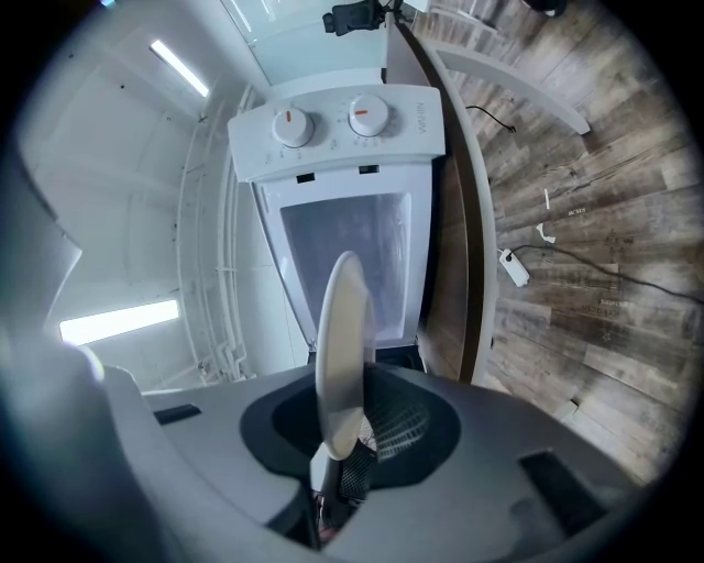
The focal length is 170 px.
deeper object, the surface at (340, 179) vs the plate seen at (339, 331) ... surface at (340, 179)
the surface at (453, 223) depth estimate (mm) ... 188
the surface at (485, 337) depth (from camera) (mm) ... 178
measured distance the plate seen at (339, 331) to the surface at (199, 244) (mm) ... 2990
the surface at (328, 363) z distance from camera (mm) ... 64
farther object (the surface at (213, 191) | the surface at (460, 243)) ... surface at (213, 191)
